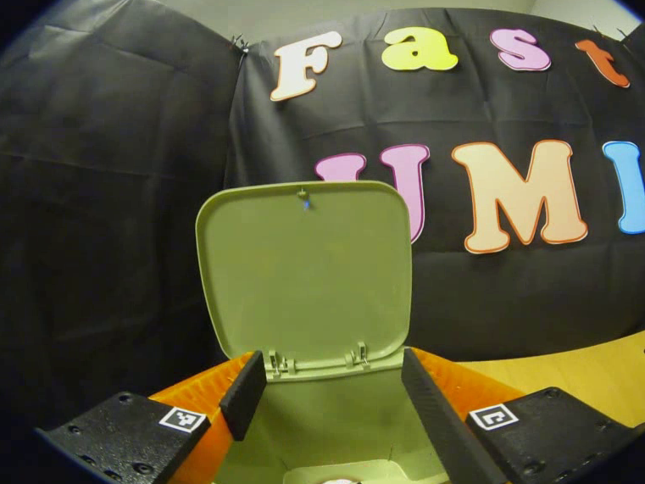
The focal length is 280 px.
Distance of the point at (145, 214) from the lens (millimeters)? 528
Is the point at (197, 80) at a shallower depth than the point at (497, 288)? Yes or no? no
Depth of the point at (529, 174) minus depth of the point at (235, 242) (millimeters)? 257
